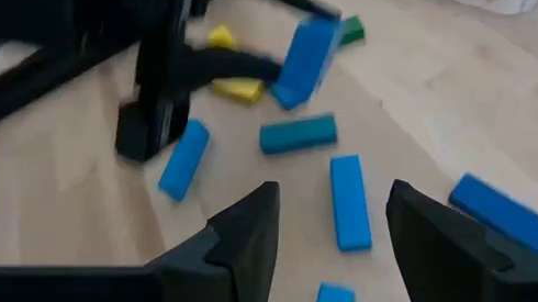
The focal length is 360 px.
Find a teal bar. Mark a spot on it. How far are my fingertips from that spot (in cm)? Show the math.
Where the fingertips would meet: at (337, 193), depth ≈ 10.9 cm
Teal bar: at (298, 133), depth ≈ 32.8 cm
Ahead = object depth - fingertip depth = 32.8 - 10.9 = 21.9 cm
Right of the fingertips ≈ -1.5 cm
Down from the fingertips ≈ -1.8 cm
Distance = √(ahead² + right² + down²) = √(21.9² + (-1.5)² + (-1.8)²) = 22.0 cm
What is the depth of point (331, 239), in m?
0.28
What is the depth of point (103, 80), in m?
0.47
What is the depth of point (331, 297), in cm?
24.6
